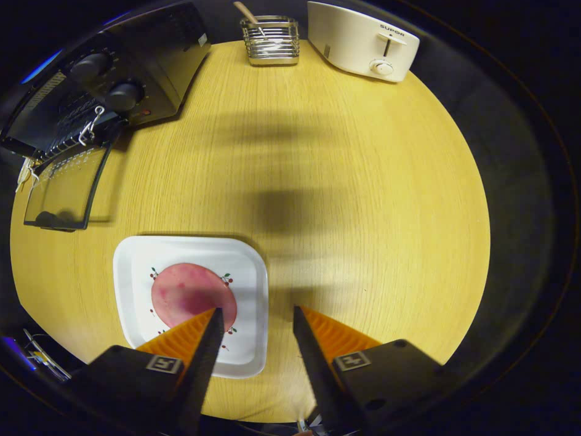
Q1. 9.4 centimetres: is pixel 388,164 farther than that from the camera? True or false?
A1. true

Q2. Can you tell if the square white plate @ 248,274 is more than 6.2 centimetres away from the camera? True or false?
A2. true

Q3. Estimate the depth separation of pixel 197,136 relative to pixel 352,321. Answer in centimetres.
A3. 3.6 centimetres

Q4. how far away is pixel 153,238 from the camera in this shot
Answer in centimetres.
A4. 14.6 centimetres

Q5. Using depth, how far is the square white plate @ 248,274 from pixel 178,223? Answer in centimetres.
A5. 8.4 centimetres

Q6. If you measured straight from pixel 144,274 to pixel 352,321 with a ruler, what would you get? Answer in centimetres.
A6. 20.3 centimetres

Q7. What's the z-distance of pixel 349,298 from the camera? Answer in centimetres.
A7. 15.7 centimetres

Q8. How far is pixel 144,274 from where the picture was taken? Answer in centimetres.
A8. 14.4 centimetres

